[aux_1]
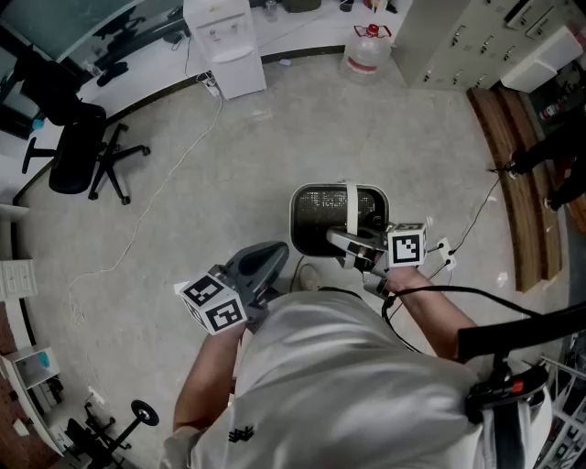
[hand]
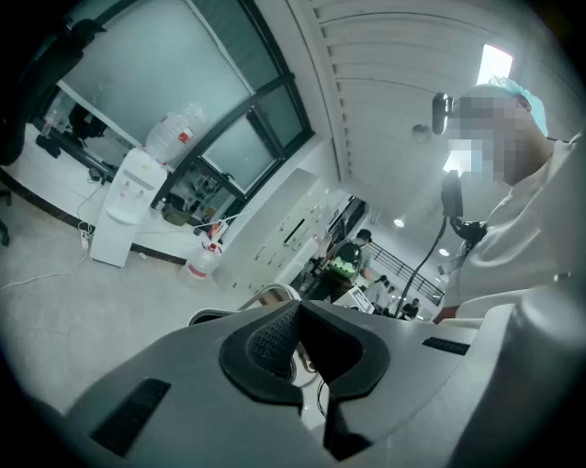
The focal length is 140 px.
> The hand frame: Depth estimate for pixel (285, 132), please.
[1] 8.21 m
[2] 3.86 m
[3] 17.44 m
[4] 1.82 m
[4]
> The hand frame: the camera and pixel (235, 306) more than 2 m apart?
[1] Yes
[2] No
[2]
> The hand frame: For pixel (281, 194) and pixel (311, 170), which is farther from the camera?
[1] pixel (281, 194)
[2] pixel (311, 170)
[2]
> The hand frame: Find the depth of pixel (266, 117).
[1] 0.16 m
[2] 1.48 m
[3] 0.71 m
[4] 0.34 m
[2]
